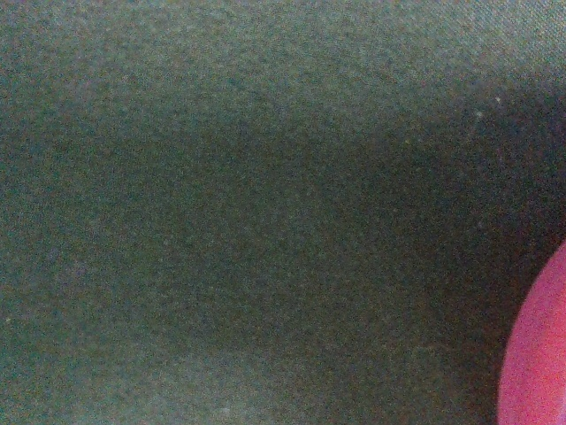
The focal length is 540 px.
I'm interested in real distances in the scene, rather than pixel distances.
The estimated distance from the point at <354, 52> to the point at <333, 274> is 45 mm.
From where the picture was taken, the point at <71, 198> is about 110 mm away.
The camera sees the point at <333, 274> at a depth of 109 mm.
